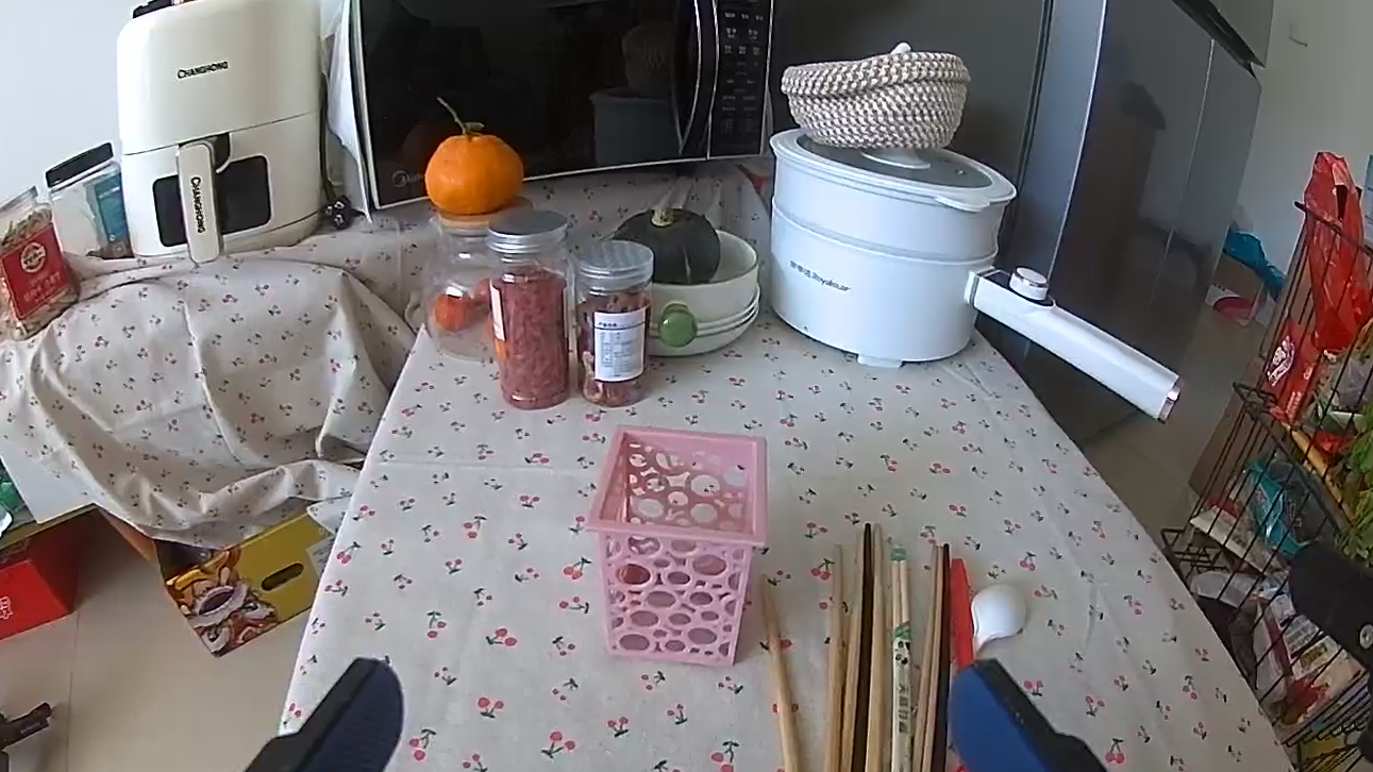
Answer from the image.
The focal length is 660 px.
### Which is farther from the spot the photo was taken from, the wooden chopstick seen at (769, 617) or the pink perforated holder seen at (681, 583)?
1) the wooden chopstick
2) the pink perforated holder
1

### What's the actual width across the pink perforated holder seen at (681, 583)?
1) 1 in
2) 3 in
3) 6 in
2

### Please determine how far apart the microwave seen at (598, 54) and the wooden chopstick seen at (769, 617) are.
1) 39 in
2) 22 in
2

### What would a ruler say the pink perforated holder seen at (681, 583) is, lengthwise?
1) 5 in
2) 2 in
1

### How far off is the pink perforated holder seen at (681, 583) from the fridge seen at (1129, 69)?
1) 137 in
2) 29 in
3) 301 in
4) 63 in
2

